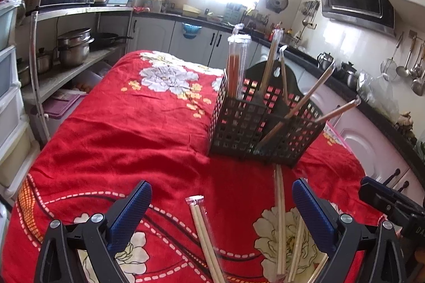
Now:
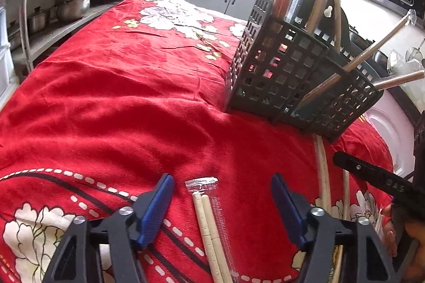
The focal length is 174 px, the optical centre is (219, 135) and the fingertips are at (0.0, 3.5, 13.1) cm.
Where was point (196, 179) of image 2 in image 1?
[191, 196]
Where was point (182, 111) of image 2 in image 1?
[180, 158]
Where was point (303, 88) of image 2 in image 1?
[257, 135]
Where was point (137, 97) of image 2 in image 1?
[152, 150]
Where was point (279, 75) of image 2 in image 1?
[239, 130]
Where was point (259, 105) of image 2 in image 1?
[230, 150]
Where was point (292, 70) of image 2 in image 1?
[247, 125]
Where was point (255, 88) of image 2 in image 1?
[225, 140]
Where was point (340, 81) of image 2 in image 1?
[283, 126]
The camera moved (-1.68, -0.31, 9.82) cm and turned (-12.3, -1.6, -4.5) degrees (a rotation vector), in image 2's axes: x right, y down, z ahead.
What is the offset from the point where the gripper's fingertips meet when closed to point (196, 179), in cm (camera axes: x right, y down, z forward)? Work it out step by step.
Same point in image 1: (191, 196)
Lens distortion: too large to triangulate
Depth ~ 12.0 cm
Right of the camera = (x - centre x) * depth / focal length = (196 - 219) * 12.0 / 174 = -1.6 cm
Down from the camera = (y - centre y) * depth / focal length = (179 - 135) * 12.0 / 174 = 3.0 cm
From the fingertips = (right, down, depth) - fingertips = (-1.6, 3.0, 12.0) - (0.0, 3.5, 13.1) = (-1.6, -0.5, -1.1) cm
Is that point where the fingertips would close? yes
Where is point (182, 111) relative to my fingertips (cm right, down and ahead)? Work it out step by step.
Same point in image 1: (180, 158)
Lens distortion: small
With the camera's turn undone = (180, 158) rotated by (12.3, 1.6, 4.5) degrees = (185, 118)
Disparity in y = 118 - 111 = 7 px, too small to triangulate
Depth ~ 14.1 cm
Right of the camera ~ -3.0 cm
Down from the camera ~ -2.1 cm
From the fingertips = (right, down, depth) - fingertips = (-3.0, -2.1, 14.1) - (0.0, 3.5, 13.1) = (-3.0, -5.6, 1.0) cm
Is that point where the fingertips would close? no
